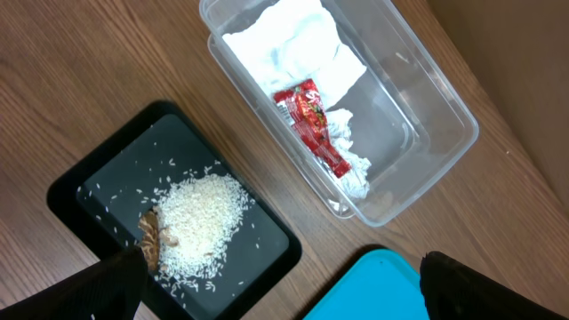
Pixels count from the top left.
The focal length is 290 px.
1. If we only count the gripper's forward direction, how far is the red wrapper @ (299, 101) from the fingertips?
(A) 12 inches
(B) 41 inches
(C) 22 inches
A
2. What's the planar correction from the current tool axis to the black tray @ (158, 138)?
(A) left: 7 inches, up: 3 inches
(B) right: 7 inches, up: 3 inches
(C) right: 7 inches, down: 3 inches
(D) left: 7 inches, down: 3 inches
D
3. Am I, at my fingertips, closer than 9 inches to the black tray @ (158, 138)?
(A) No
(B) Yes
A
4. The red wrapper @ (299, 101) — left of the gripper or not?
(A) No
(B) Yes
A
